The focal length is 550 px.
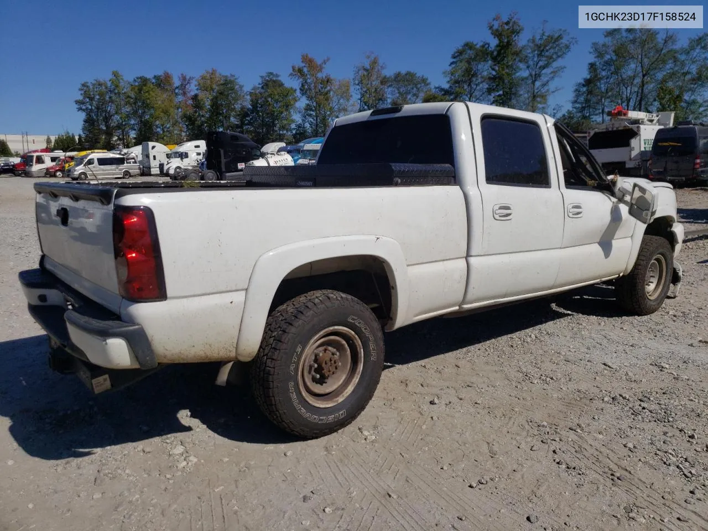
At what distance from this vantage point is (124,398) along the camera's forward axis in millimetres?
3688

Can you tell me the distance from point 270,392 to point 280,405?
0.09m

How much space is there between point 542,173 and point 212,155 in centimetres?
1303

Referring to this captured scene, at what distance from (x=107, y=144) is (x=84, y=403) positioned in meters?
75.4

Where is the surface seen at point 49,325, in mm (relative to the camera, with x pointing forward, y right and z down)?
(3186, -1755, 346)

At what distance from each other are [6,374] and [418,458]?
3.12 metres

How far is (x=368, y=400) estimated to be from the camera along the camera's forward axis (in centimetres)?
333

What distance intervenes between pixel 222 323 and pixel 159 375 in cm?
168

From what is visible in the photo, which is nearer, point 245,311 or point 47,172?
point 245,311

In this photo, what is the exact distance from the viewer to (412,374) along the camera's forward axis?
13.6ft

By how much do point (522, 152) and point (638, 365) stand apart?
1.88 m

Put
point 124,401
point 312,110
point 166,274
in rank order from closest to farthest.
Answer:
point 166,274
point 124,401
point 312,110

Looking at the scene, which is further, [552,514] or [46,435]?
[46,435]

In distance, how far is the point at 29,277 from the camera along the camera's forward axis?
3.55 m

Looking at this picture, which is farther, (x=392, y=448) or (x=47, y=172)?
(x=47, y=172)

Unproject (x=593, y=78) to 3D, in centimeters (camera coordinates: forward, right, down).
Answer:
(5078, 2198, -1715)

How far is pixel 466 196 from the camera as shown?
3633 millimetres

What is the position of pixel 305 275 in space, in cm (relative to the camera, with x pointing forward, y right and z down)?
(322, -28, 6)

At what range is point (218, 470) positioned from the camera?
113 inches

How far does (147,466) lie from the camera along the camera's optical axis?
2904 mm

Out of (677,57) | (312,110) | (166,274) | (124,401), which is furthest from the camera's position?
(312,110)

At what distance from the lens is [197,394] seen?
12.4 ft

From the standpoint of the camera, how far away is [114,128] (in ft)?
230
